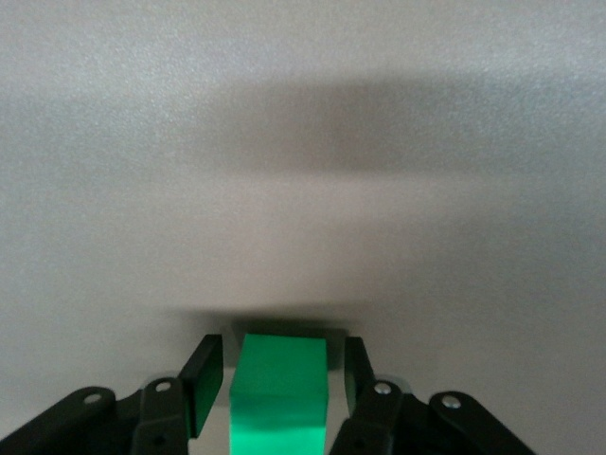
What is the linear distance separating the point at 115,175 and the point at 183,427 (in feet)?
0.312

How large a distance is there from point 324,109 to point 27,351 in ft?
0.557

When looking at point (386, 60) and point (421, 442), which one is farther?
point (386, 60)

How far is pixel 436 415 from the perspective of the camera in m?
0.103

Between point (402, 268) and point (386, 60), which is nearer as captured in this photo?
point (386, 60)

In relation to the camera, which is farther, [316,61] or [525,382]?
[525,382]

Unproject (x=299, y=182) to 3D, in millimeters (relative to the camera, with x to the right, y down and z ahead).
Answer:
(-2, -18, 138)

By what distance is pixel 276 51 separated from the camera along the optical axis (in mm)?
124

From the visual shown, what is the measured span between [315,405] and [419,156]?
3.75 inches

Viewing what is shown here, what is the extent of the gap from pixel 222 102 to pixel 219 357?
10.2 cm

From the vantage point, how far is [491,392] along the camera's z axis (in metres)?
0.168

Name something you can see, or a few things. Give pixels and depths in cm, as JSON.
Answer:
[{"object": "small bright green solid cube", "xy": [279, 389], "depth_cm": 12.8}]

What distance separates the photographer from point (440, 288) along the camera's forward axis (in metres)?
0.151

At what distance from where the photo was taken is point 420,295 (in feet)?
0.500

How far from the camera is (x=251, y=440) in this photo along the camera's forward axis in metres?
0.127

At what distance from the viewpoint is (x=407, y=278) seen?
0.493 feet

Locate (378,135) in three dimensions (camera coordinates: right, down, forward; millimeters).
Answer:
(26, -35, 132)

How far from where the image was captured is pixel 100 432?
102 millimetres
